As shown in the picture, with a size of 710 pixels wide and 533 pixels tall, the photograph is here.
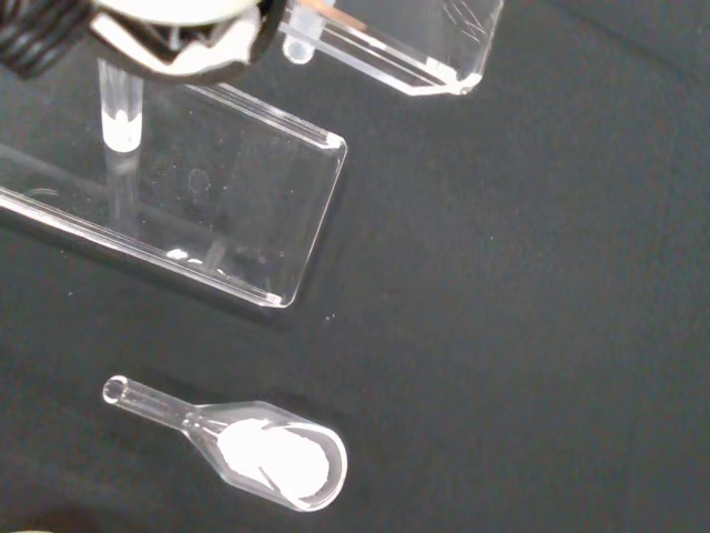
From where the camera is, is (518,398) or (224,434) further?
(518,398)

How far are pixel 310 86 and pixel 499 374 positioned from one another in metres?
0.180

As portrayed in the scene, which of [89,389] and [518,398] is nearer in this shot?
[89,389]

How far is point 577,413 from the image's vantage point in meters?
0.356

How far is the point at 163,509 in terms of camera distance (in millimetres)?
281

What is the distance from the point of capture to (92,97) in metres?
0.319

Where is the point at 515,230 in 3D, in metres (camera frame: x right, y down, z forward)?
(0.087, -0.021, 0.375)

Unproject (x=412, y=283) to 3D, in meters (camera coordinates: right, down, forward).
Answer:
(0.028, 0.008, 0.346)

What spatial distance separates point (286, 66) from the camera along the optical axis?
14.07 inches

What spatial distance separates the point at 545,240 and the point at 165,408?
0.722 ft

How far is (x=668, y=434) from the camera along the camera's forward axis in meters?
0.371

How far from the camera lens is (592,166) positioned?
40.6 centimetres

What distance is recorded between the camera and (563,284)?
1.232ft

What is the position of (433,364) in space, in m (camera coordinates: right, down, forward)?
(0.037, 0.048, 0.337)

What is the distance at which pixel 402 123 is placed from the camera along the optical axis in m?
0.371

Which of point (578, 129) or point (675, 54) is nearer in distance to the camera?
point (578, 129)

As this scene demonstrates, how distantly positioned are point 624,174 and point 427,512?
23.3 centimetres

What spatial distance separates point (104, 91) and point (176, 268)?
82 mm

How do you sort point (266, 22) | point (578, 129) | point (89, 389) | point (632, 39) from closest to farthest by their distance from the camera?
point (266, 22), point (89, 389), point (578, 129), point (632, 39)

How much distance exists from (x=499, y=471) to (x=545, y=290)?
0.101 m

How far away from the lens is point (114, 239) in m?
0.304

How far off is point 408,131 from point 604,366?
0.166 m

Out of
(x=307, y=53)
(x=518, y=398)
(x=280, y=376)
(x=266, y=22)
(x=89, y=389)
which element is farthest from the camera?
(x=518, y=398)
